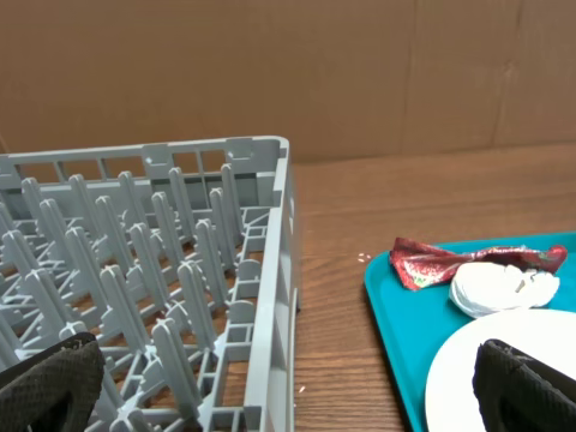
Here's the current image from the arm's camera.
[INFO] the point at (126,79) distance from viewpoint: 21.8 in
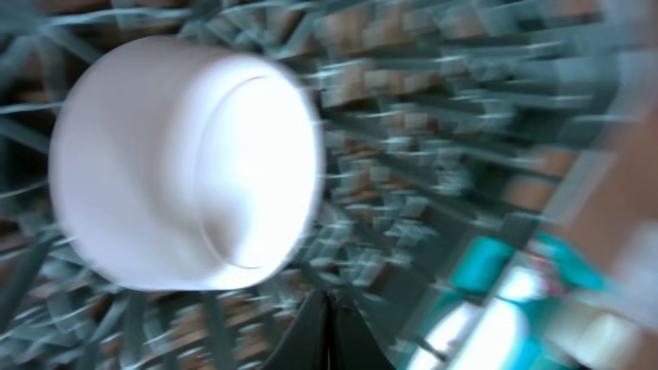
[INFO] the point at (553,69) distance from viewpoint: 11.2 in
